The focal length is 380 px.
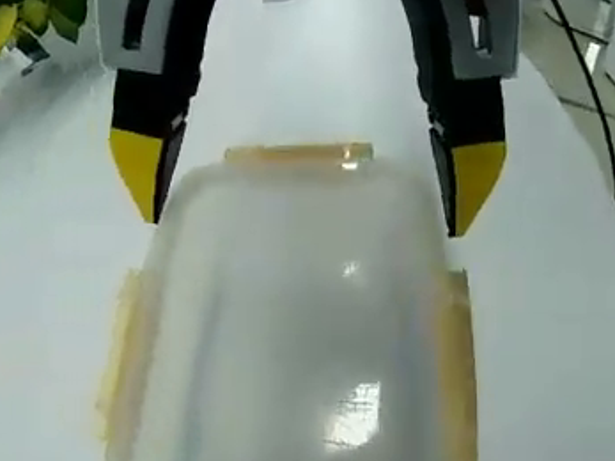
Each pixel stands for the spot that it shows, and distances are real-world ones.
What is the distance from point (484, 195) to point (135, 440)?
0.191m

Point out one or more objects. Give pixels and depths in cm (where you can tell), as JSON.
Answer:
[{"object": "yellow latches", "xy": [456, 371], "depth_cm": 16.2}, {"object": "clear plastic food container", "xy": [289, 415]}]

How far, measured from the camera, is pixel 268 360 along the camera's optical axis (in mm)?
171

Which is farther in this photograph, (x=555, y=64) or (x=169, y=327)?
(x=555, y=64)

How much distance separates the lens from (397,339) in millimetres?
173

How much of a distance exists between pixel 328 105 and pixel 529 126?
16.8cm

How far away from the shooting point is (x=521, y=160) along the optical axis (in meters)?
0.246

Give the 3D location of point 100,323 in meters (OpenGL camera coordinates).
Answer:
(-0.124, -0.050, -0.195)

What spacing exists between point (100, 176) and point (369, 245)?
8.78 inches

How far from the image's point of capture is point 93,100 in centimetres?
37.1

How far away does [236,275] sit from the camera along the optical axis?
0.202m

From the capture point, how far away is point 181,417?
0.514 ft

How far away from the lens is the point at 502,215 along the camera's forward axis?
21.6 cm

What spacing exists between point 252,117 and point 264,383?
20.8 centimetres

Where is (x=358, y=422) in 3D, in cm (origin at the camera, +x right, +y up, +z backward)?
(2.4, -8.4, -15.0)

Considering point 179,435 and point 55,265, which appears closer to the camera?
point 179,435

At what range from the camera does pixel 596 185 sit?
9.13 inches

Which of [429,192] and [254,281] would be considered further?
[429,192]
